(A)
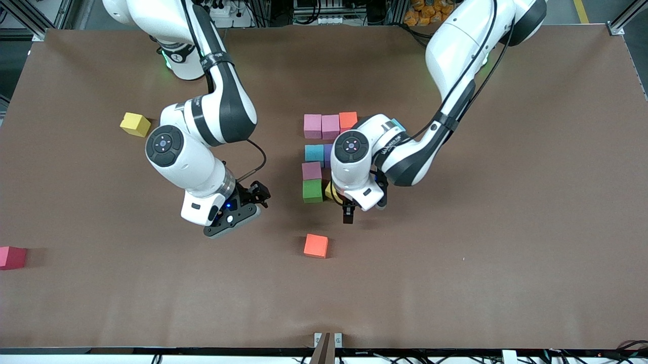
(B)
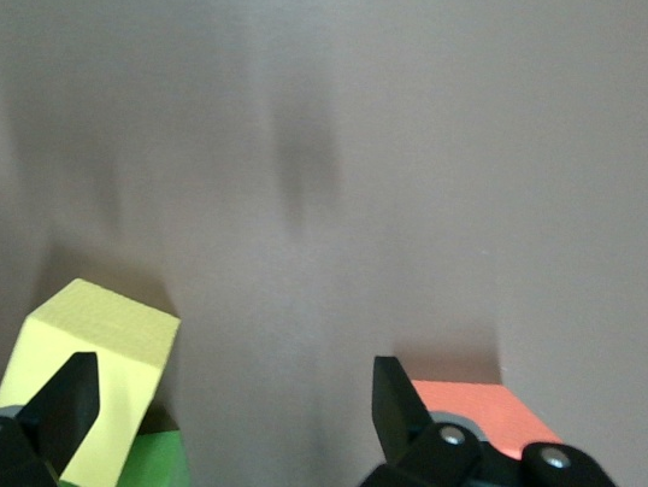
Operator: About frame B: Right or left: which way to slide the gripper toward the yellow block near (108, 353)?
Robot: It's left for the yellow block near (108, 353).
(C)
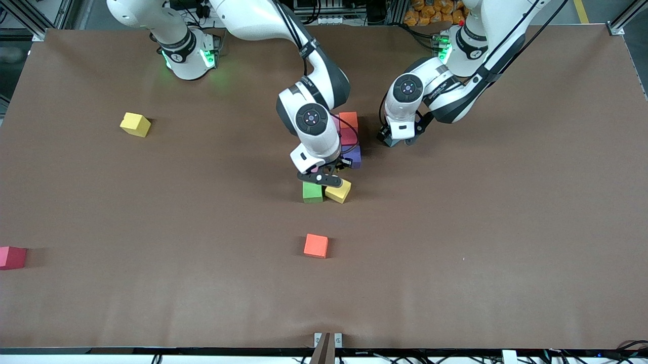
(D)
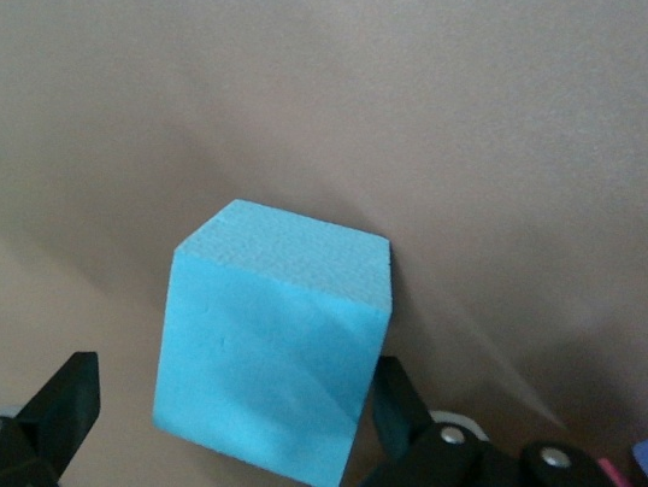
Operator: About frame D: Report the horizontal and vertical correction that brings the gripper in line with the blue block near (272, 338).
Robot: Move 1.2 cm right and 2.9 cm up to align with the blue block near (272, 338).
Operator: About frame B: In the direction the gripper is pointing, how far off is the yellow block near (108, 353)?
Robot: Looks like 2.3 cm.
